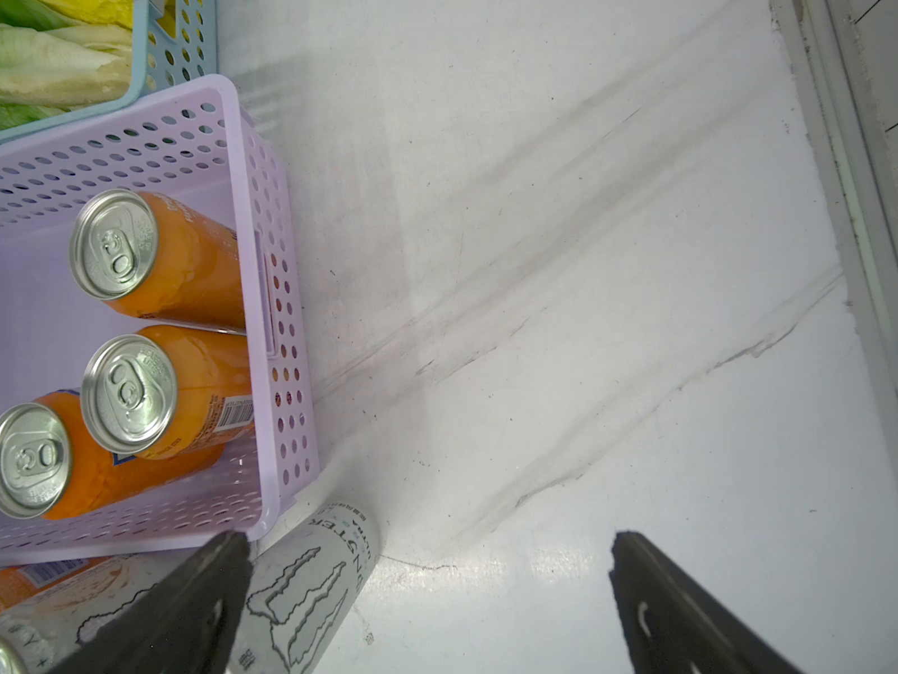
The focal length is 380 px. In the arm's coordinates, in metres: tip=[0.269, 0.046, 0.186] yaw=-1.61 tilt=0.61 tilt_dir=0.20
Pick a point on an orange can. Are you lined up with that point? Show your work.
Orange can: at (154, 258)
Spot straight below the gripper: (474, 447)
Gap right in the image ≈ -0.152 m
Gap up in the image ≈ 0.098 m
Image right, in the arm's axes = (cos(yaw), sin(yaw)) = (cos(-1.61), sin(-1.61)) = (-0.039, -0.999)
Image up, in the arm's axes = (-sin(yaw), cos(yaw)) = (0.999, -0.039)
Move = gap right · image right + gap up · image up = -0.152 · (-0.039, -0.999) + 0.098 · (0.999, -0.039) = (0.104, 0.148) m
Target = tip + move = (0.269, 0.046) + (0.104, 0.148) = (0.373, 0.194) m
Length of the move = √(0.104² + 0.148²) = 0.181 m
Lined up (within 0.02 m)? 0.181 ≥ 0.02, so no
